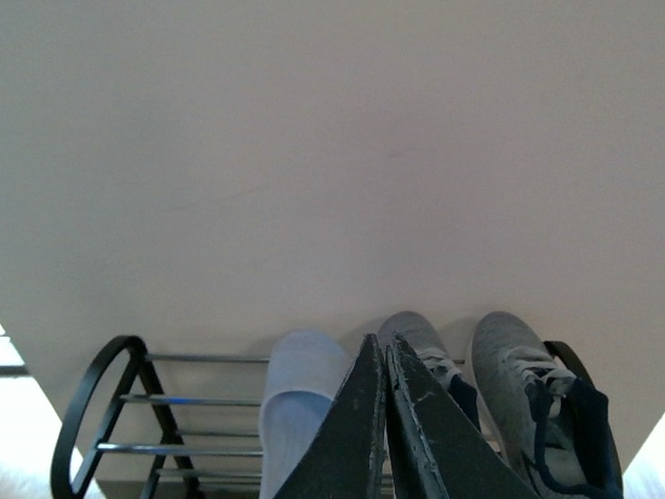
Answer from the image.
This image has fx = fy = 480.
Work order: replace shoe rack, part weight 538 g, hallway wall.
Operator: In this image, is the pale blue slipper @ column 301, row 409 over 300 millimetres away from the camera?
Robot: Yes
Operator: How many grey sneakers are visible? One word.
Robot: Two
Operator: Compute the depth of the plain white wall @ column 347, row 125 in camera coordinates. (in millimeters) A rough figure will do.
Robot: The camera is 421 millimetres from the plain white wall @ column 347, row 125.
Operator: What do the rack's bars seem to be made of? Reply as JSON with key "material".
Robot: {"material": "metal"}
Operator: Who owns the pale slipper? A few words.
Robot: Can't tell from the photo.
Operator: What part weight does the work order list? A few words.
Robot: 538 g
